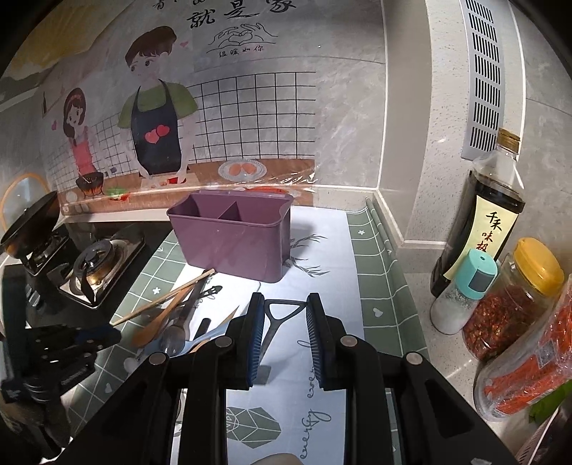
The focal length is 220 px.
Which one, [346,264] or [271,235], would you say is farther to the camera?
[346,264]

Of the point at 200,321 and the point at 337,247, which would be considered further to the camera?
the point at 337,247

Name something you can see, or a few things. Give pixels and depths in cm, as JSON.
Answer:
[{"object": "gas stove", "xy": [97, 265], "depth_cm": 31.8}, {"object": "black spatula", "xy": [275, 322], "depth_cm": 27.7}, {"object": "patterned mat", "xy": [381, 337], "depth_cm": 24.6}, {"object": "purple caddy", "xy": [232, 240], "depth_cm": 29.5}]

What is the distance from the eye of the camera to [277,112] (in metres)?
0.394

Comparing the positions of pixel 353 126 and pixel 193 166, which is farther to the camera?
pixel 193 166

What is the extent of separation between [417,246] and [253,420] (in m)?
0.330

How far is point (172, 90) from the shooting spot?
366 millimetres

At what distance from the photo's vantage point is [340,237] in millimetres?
416

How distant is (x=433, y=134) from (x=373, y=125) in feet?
0.658

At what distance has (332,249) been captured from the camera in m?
0.391

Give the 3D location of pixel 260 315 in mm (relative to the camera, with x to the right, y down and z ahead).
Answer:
(-12, 35, 102)

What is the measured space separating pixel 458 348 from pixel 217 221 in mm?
381

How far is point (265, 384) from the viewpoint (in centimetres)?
20.9

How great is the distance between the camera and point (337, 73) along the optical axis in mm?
326

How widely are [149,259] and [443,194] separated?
52.8 cm

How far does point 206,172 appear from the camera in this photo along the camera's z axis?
496mm

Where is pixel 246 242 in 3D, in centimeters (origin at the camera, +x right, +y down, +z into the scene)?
(-5.2, -0.1, 29.0)

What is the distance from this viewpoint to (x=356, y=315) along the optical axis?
10.92 inches
